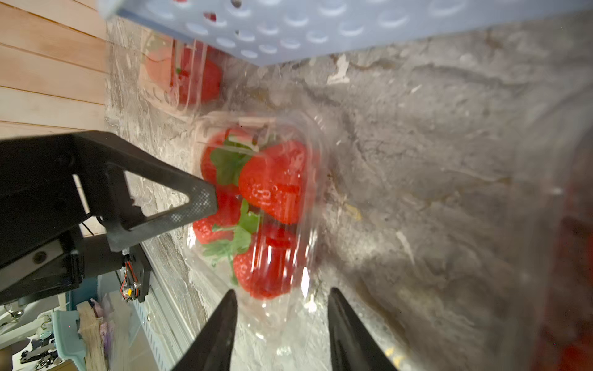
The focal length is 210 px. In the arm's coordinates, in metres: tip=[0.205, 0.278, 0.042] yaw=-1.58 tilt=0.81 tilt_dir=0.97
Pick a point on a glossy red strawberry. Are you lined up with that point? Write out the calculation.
Glossy red strawberry: pixel (272, 174)
Going straight down, the gripper lands at: (322, 276)
Offset right in the image ≈ -0.007 m
Offset up in the image ≈ 0.054 m
Image right, in the arm's axes = (cos(yaw), sin(yaw)) = (cos(-1.58), sin(-1.58)) = (-0.009, -1.000)
Image up, in the arm's axes = (-sin(yaw), cos(yaw)) = (1.000, -0.009)
Move = offset right × image right + offset up × image up = -0.007 × (-0.009, -1.000) + 0.054 × (1.000, -0.009) = (0.054, 0.007) m
Goal = tip + move = (0.205, 0.278) + (0.054, 0.007) = (0.259, 0.285) m
Length of the move = √(0.054² + 0.007²) = 0.054 m
Lined up (within 0.02 m)? 0.054 ≥ 0.02, so no
